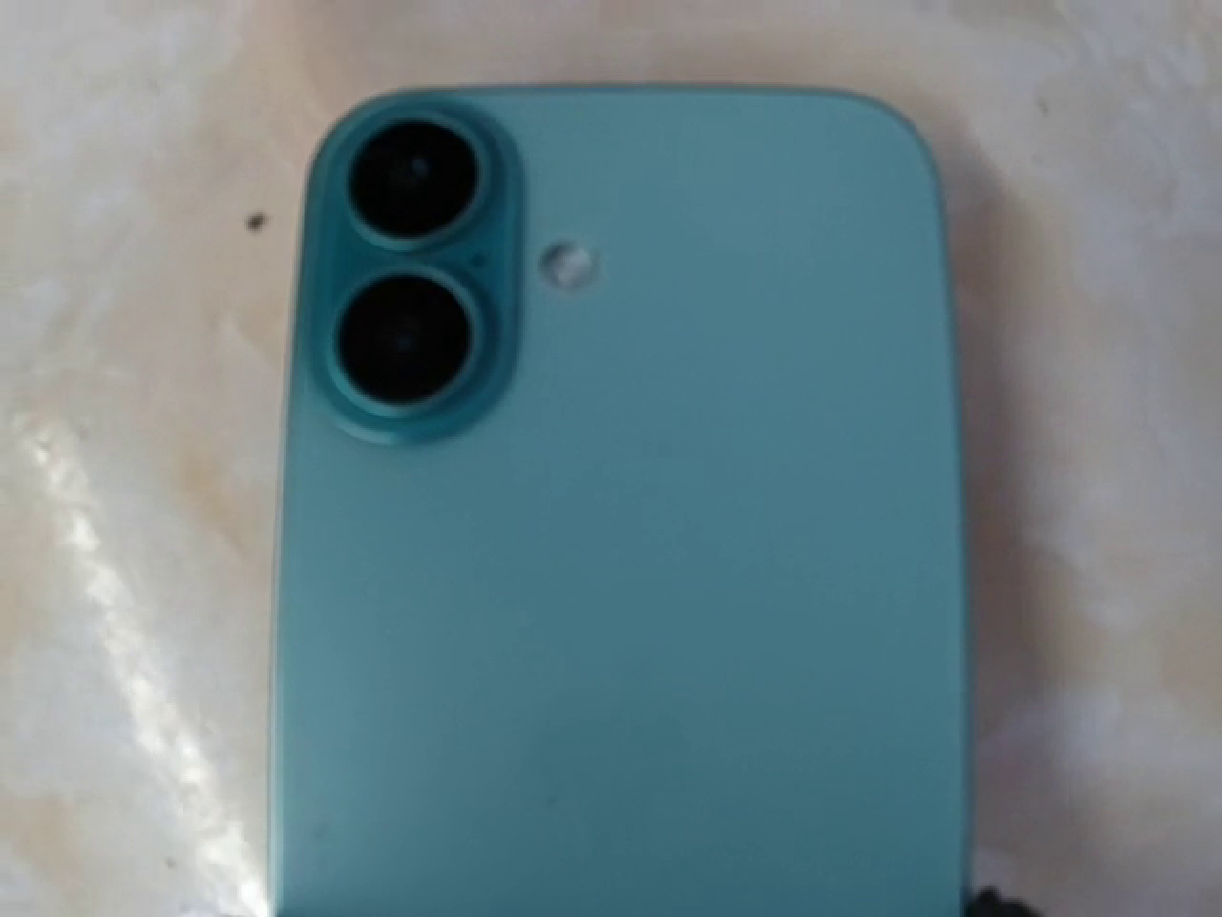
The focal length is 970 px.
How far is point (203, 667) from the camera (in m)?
0.130
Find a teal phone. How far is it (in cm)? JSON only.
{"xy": [621, 631], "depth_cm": 9.4}
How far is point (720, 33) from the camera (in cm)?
13.9
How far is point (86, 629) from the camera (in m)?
0.133
